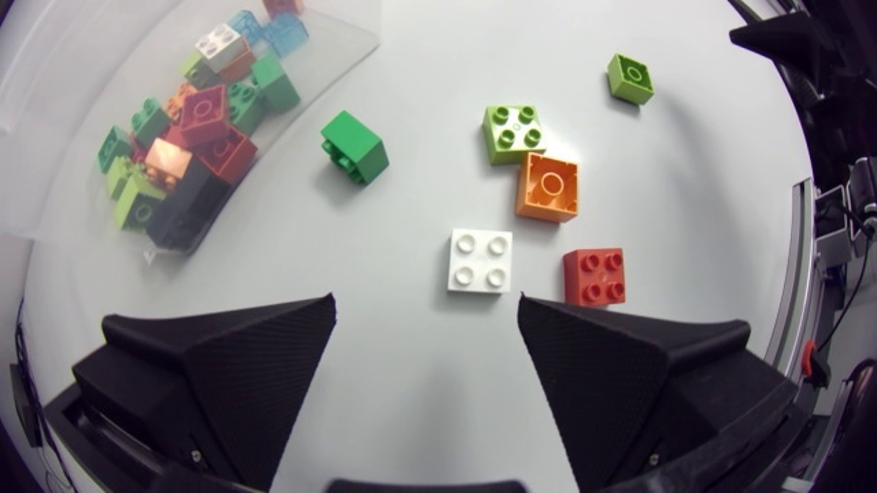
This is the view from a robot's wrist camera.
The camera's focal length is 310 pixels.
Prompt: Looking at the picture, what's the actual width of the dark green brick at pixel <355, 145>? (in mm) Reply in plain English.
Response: The real-world width of the dark green brick at pixel <355, 145> is close to 25 mm.

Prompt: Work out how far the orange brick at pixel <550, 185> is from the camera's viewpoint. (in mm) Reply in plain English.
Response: Along the camera's viewing axis, the orange brick at pixel <550, 185> is 167 mm out.

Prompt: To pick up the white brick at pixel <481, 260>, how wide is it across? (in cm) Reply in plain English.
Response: The white brick at pixel <481, 260> measures 3.2 cm across.

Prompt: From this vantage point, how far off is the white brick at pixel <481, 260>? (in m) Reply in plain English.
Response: The white brick at pixel <481, 260> lies at roughly 0.154 m from the camera.

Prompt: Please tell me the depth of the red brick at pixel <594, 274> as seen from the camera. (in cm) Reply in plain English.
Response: The red brick at pixel <594, 274> has a depth from the camera of 14.9 cm.

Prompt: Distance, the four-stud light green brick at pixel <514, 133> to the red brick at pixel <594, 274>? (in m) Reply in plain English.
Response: The actual distance between the four-stud light green brick at pixel <514, 133> and the red brick at pixel <594, 274> is close to 0.090 m.

